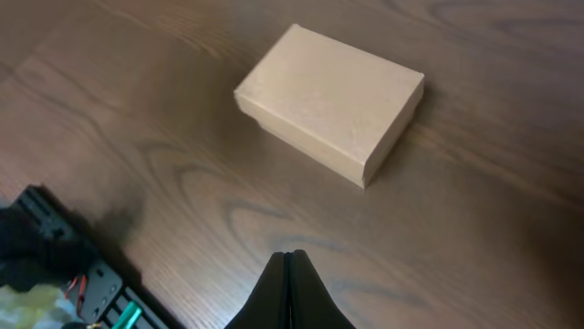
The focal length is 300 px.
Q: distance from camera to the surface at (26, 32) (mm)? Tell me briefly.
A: Estimated at 752 millimeters.
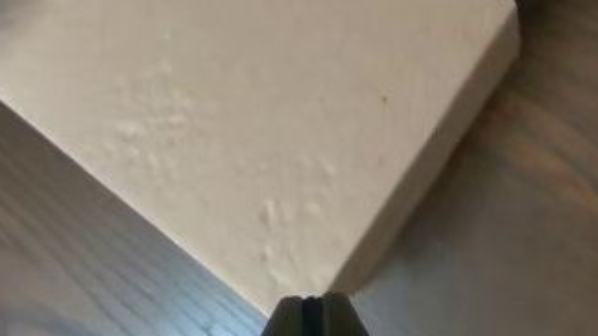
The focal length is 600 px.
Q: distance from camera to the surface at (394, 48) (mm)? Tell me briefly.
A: Estimated at 201 millimeters.
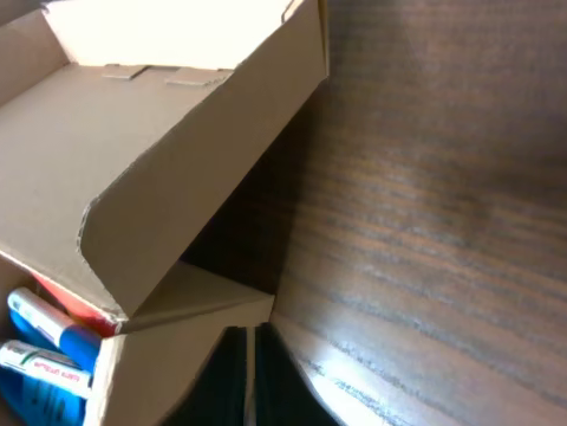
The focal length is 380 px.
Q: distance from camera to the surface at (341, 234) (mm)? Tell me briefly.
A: Estimated at 178 millimeters.
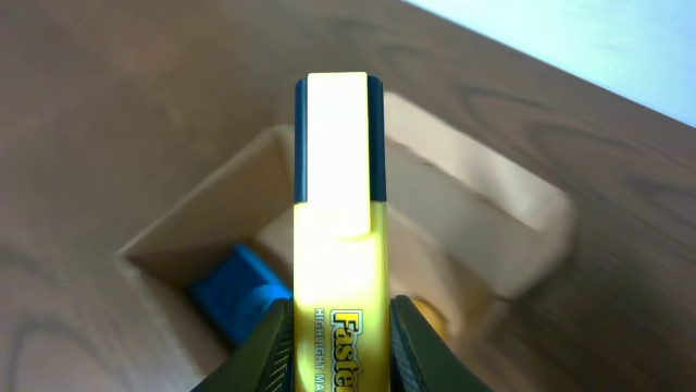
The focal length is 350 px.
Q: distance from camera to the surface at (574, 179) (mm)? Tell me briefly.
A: Estimated at 338 millimeters.
